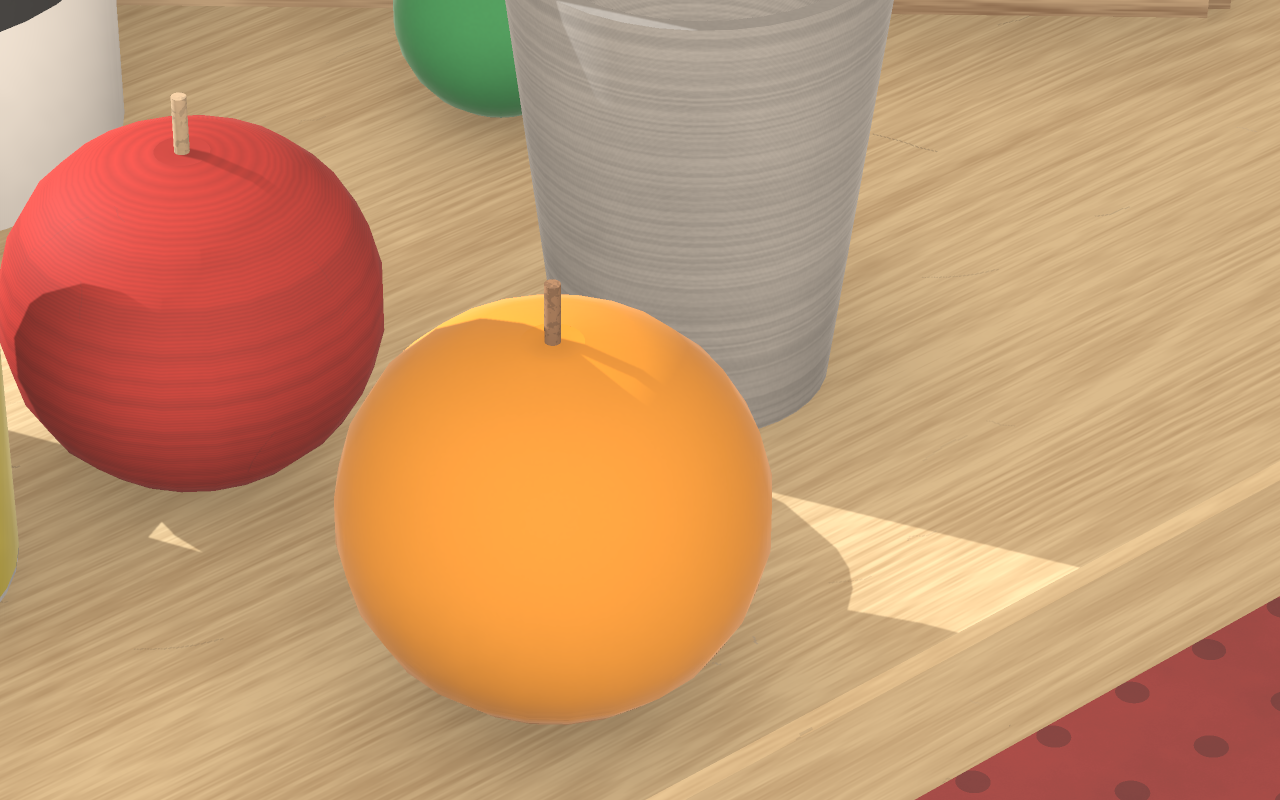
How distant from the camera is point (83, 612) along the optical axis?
68.4 cm

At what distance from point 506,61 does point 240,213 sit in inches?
4.64

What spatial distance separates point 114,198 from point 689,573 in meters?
0.118

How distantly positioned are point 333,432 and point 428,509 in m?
0.081

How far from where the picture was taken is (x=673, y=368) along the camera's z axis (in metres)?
0.640

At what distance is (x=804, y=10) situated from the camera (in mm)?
673

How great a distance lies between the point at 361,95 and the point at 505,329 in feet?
0.600

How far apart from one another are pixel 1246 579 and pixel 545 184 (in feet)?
0.447

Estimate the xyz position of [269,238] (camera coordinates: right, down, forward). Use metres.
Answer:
(-0.058, -0.025, 0.679)

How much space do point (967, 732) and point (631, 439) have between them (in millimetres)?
97

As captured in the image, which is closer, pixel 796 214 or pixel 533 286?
pixel 796 214

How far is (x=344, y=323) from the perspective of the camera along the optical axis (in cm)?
68.8

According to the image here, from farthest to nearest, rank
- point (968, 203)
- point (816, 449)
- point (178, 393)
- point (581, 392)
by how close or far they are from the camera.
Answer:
1. point (968, 203)
2. point (816, 449)
3. point (178, 393)
4. point (581, 392)

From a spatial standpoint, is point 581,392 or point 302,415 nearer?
point 581,392

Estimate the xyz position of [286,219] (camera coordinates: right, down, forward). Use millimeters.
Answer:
(-56, -29, 682)

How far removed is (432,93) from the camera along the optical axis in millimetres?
816

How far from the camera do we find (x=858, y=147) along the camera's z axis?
27.72 inches

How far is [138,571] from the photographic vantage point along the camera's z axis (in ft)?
2.274

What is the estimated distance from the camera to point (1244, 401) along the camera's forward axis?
28.90 inches

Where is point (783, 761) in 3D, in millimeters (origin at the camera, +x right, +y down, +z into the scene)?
(22, 56, 663)

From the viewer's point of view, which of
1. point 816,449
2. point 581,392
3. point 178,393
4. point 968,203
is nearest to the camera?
point 581,392

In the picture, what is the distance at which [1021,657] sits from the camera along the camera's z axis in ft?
2.272

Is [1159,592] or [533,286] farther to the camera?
[533,286]
